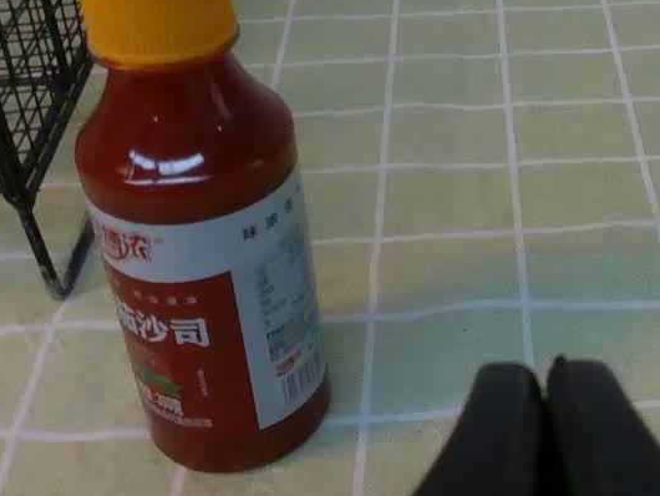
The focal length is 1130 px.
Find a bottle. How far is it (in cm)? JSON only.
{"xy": [199, 182], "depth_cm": 25.7}
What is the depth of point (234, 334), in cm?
28.0
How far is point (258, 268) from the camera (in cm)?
27.5
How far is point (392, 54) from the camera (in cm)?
48.1
